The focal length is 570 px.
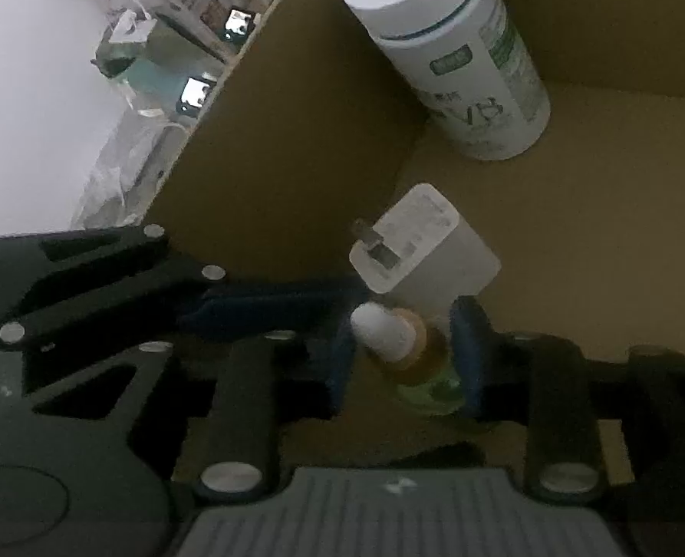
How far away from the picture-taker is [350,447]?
0.797 feet

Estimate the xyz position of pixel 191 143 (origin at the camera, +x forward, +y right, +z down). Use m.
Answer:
(0.200, -0.056, -0.047)

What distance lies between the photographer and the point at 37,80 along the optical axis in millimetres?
1331

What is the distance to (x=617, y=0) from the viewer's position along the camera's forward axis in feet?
0.597

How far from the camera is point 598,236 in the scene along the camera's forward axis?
0.222 metres

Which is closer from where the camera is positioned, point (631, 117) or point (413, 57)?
point (413, 57)

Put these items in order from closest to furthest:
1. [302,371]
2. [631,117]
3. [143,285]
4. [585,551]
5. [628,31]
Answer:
[585,551]
[302,371]
[143,285]
[628,31]
[631,117]

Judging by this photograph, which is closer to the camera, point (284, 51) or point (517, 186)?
point (284, 51)

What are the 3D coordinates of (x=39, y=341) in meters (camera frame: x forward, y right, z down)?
(0.136, -0.079, 0.019)

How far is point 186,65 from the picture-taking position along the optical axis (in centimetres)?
127.8

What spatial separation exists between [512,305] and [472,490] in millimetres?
185

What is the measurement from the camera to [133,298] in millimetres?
156

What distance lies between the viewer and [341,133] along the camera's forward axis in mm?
250

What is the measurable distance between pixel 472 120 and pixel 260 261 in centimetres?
10.6

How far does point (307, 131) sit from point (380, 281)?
0.072m

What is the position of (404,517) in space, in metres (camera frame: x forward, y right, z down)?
(0.055, 0.006, 0.025)

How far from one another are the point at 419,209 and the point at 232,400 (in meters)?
0.149

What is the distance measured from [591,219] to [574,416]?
0.176 metres

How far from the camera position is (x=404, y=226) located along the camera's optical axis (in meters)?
0.216

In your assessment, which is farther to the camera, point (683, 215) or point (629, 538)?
point (683, 215)

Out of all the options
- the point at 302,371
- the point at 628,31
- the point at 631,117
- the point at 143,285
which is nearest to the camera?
the point at 302,371

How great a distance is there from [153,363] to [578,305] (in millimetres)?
178

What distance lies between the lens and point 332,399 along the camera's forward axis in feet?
0.333
